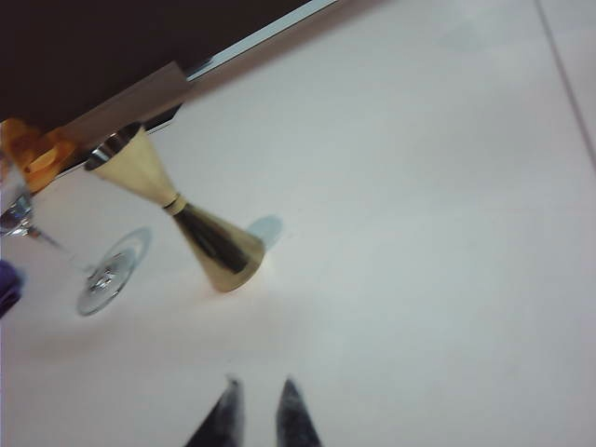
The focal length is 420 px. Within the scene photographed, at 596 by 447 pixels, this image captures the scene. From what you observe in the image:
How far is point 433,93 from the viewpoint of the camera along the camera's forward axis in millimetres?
338

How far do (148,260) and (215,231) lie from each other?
14.9 centimetres

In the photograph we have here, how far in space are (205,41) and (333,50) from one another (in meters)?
0.30

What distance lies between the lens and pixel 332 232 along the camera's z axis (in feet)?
0.96

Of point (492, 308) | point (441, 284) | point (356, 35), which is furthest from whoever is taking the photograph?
point (356, 35)

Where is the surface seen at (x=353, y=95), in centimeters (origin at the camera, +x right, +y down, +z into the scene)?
(4.8, -12.3, 41.0)

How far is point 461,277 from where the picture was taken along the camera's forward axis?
215 mm

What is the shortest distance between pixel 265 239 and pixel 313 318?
3.80 inches

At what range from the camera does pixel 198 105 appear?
669mm

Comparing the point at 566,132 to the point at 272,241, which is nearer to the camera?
the point at 566,132

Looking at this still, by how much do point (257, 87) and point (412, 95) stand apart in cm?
28.5

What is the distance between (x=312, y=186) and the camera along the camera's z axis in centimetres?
34.4

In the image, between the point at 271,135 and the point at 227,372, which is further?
the point at 271,135

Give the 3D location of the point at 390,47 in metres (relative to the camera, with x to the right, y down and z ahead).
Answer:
(0.089, -0.179, 0.436)

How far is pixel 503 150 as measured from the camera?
0.26 metres

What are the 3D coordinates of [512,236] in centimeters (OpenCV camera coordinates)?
(10.6, 0.7, 21.5)

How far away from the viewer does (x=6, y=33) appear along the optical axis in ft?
2.55

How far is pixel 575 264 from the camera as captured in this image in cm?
18.9

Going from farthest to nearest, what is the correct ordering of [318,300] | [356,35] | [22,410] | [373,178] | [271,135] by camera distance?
1. [356,35]
2. [271,135]
3. [22,410]
4. [373,178]
5. [318,300]

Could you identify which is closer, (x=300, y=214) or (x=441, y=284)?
(x=441, y=284)

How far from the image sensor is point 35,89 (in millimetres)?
864

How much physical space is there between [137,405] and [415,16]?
444mm

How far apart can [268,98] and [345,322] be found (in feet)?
1.20
